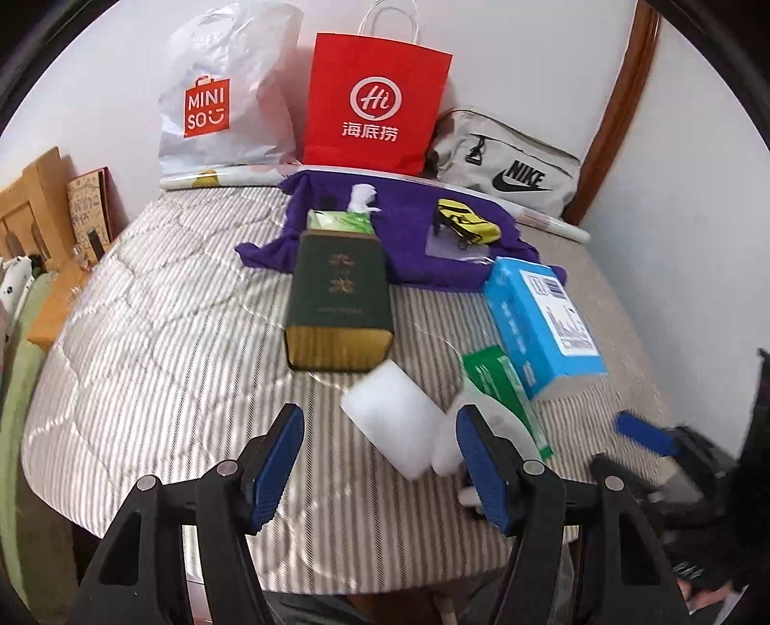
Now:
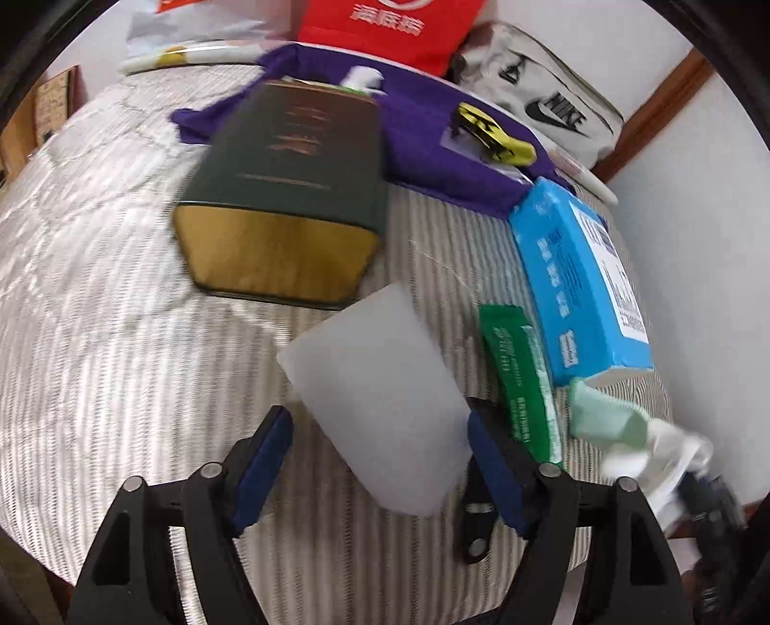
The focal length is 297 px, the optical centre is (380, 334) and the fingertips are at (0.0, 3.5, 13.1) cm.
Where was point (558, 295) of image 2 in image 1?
[518, 339]
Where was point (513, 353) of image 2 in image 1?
[491, 380]
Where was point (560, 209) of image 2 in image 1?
[512, 279]
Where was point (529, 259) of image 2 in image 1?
[498, 317]
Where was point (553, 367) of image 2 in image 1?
[524, 383]
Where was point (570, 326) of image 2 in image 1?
[527, 358]
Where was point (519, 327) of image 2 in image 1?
[496, 360]
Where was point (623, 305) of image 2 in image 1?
[567, 334]
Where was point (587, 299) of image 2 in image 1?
[534, 339]
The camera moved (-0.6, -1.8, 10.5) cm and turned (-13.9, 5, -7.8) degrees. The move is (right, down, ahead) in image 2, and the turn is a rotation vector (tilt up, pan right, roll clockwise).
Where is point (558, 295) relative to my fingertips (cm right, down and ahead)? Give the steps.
Same point in image 1: (518, 339)
Lens distortion: too large to triangulate
Depth ≈ 17.6 cm
Right of the camera ≈ 12.3 cm
Down from the camera ≈ -2.6 cm
Offset = (right, down, depth) - fingertips = (12.3, -2.6, 17.6) - (0.0, 3.5, 13.1) = (12.3, -6.1, 4.5) cm
Is that point where the fingertips would close? no
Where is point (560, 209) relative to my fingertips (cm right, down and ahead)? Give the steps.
Same point in image 1: (512, 279)
Lens distortion: too large to triangulate
Depth ≈ 17.2 cm
Right of the camera ≈ 13.1 cm
Down from the camera ≈ -9.0 cm
Offset = (right, down, depth) - fingertips = (13.1, -9.0, 17.2) - (0.0, 3.5, 13.1) = (13.1, -12.5, 4.1) cm
Is that point where the fingertips would close? no
